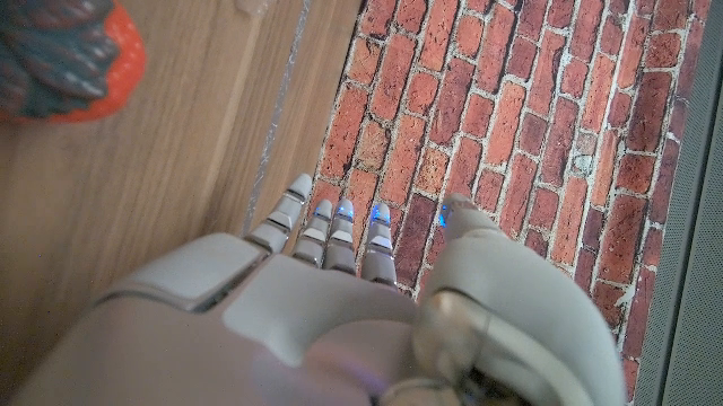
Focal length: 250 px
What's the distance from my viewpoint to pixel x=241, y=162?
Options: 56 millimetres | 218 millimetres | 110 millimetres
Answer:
218 millimetres
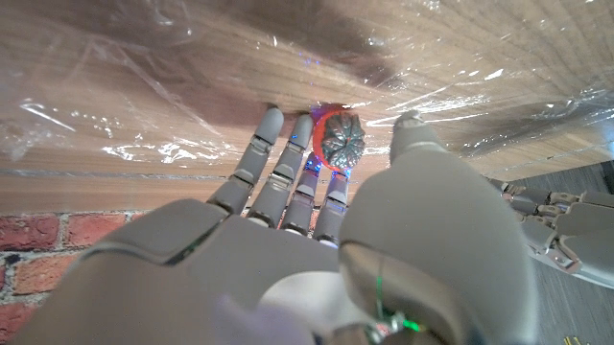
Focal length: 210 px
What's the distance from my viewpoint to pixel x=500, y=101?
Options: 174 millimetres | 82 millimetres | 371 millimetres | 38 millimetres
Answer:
174 millimetres
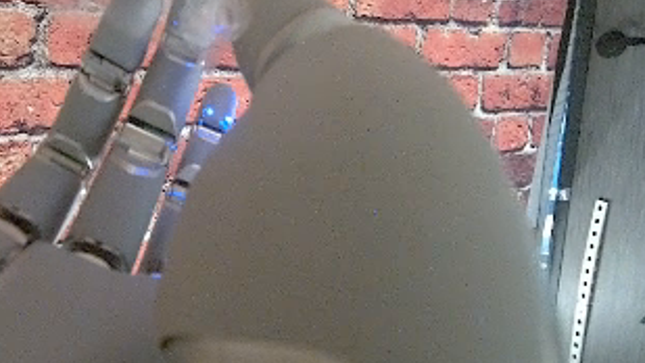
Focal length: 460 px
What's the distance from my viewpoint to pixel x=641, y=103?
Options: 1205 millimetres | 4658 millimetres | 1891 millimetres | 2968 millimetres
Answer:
1891 millimetres
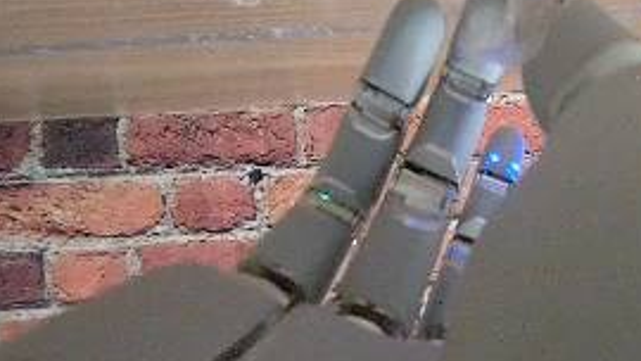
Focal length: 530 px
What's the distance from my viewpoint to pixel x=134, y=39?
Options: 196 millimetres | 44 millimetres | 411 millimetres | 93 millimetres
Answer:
411 millimetres
